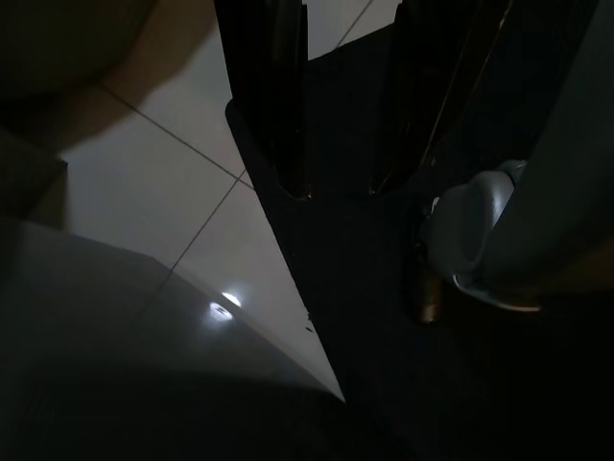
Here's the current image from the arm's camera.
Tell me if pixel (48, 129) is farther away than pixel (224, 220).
yes

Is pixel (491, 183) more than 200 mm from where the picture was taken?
yes

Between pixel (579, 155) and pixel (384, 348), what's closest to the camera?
pixel (579, 155)

